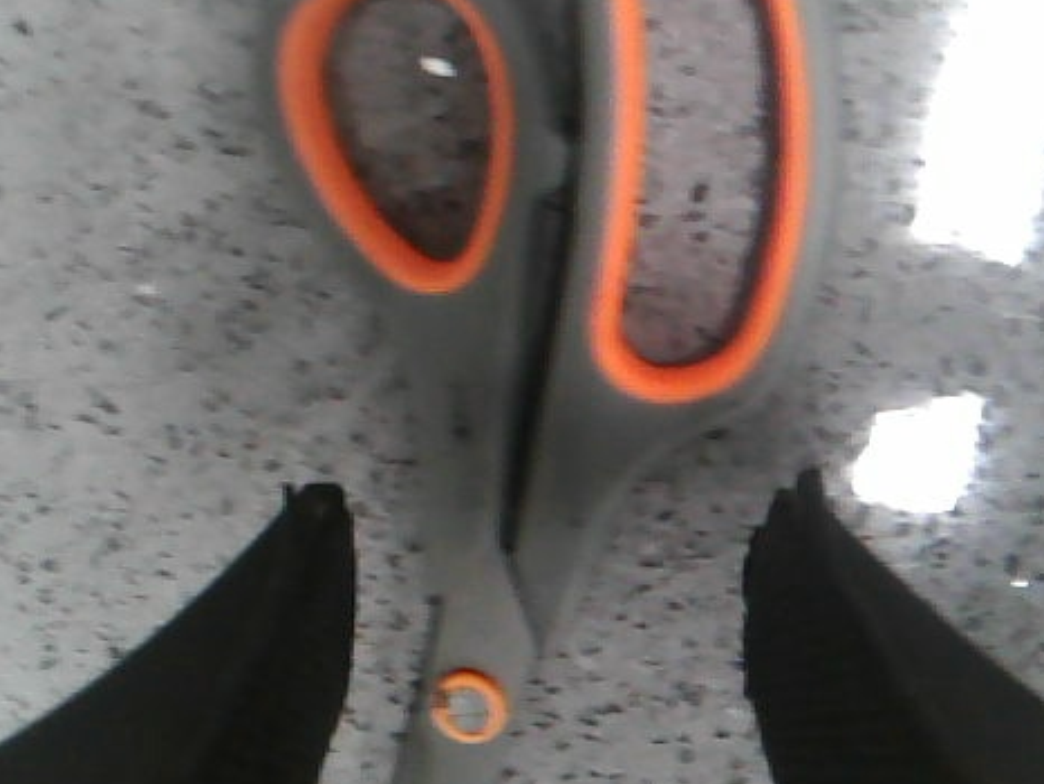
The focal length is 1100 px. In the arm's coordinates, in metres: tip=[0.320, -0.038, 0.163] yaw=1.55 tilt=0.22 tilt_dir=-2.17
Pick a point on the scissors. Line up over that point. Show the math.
Scissors: at (543, 408)
Spot straight below the gripper: (596, 438)
Offset right in the picture ≈ -0.008 m
Offset up in the picture ≈ 0.004 m
Picture right, in the arm's axes = (cos(yaw), sin(yaw)) = (cos(1.55), sin(1.55)) = (0.021, 1.000)
Picture up, in the arm's axes = (-sin(yaw), cos(yaw)) = (-1.000, 0.021)
Move = offset right × picture right + offset up × picture up = -0.008 × (0.021, 1.000) + 0.004 × (-1.000, 0.021) = (-0.004, -0.008) m
New position = tip + move = (0.320, -0.038) + (-0.004, -0.008) = (0.316, -0.046) m
Distance to move = √((-0.004)² + (-0.008)²) = 0.009 m
Lined up before the move (within 0.02 m)? 0.009 < 0.02, so yes
